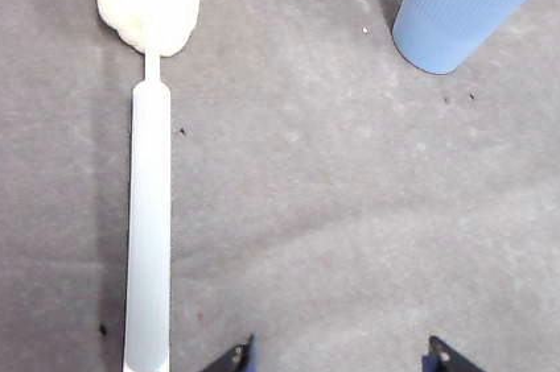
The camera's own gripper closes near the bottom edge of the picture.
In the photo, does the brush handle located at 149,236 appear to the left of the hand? Yes
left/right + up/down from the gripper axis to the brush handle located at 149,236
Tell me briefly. The gripper should go 9cm left and 3cm down.
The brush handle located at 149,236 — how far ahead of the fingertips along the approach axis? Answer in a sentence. For the fingertips to be even with the brush handle located at 149,236, the arm must advance 15cm.
